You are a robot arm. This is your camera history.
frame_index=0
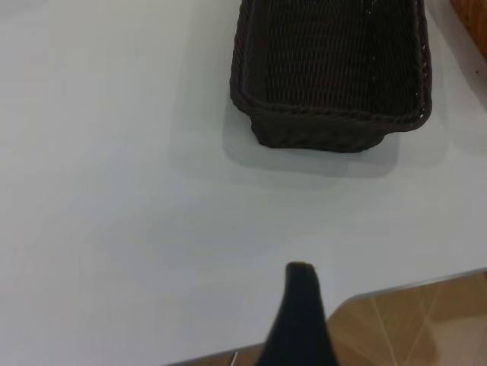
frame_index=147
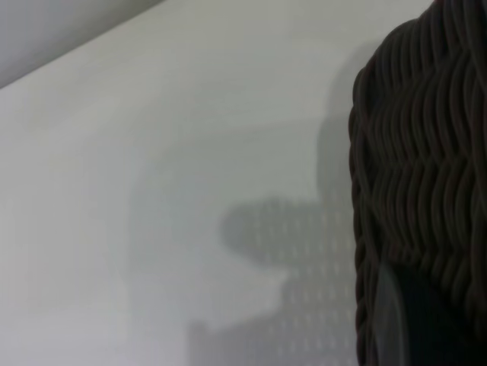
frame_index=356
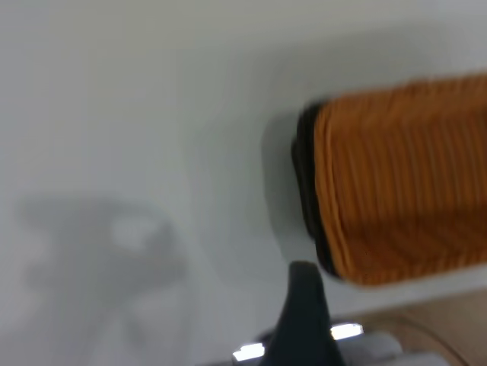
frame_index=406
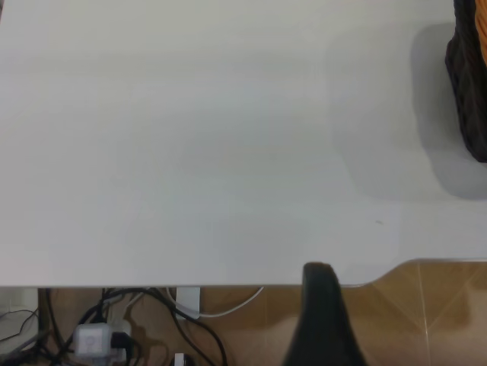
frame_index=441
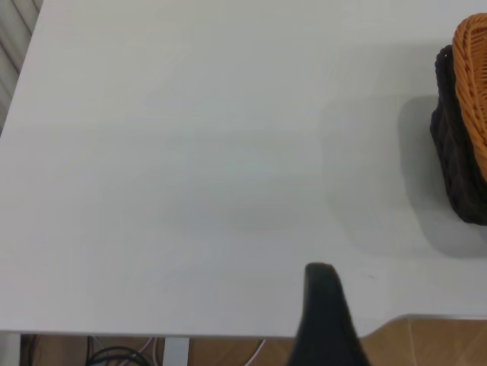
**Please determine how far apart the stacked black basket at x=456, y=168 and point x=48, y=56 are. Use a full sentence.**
The distance from the stacked black basket at x=456, y=168 to point x=48, y=56 is 50.2 cm.

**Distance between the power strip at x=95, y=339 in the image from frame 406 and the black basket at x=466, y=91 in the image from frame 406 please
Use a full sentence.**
In the real scene, the power strip at x=95, y=339 in the image from frame 406 and the black basket at x=466, y=91 in the image from frame 406 are separated by 88.1 cm, point to point.

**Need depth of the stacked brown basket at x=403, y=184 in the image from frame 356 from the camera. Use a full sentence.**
Looking through the camera, the stacked brown basket at x=403, y=184 in the image from frame 356 is about 57.0 cm away.

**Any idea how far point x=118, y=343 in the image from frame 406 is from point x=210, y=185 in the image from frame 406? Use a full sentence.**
Measured point to point, point x=118, y=343 in the image from frame 406 and point x=210, y=185 in the image from frame 406 are 73.5 cm apart.

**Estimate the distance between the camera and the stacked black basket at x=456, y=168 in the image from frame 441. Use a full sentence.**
The distance from the camera to the stacked black basket at x=456, y=168 in the image from frame 441 is 45.8 cm.

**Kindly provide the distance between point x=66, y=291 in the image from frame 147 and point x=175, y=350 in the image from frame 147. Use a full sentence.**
Point x=66, y=291 in the image from frame 147 and point x=175, y=350 in the image from frame 147 are 7.0 cm apart.

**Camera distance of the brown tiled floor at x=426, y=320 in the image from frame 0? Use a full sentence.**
The brown tiled floor at x=426, y=320 in the image from frame 0 lies at roughly 115.8 cm from the camera.

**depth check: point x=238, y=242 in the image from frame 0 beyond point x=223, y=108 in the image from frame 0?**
No

